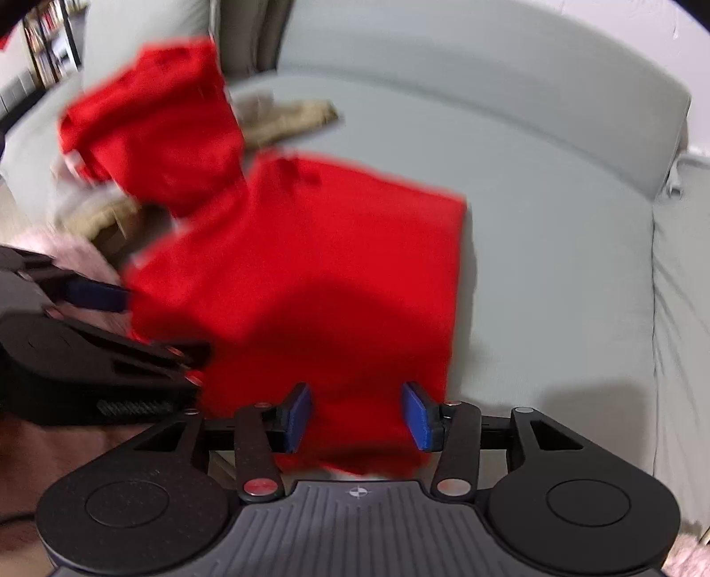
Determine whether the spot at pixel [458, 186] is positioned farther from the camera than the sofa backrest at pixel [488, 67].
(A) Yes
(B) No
(B)

